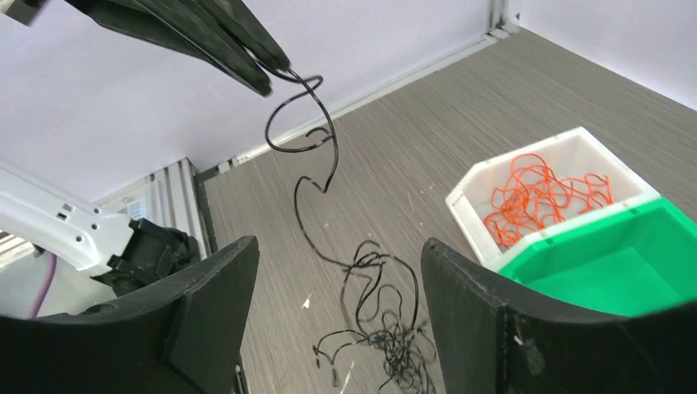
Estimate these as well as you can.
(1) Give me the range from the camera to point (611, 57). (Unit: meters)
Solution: 0.588
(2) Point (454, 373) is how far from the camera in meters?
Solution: 0.105
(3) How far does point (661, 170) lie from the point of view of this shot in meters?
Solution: 0.455
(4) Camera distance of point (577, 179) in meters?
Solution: 0.425
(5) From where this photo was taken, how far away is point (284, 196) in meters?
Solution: 0.588
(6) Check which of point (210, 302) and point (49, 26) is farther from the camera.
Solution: point (49, 26)
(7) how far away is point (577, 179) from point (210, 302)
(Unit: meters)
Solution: 0.460
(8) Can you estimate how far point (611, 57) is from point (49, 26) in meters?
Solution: 0.860
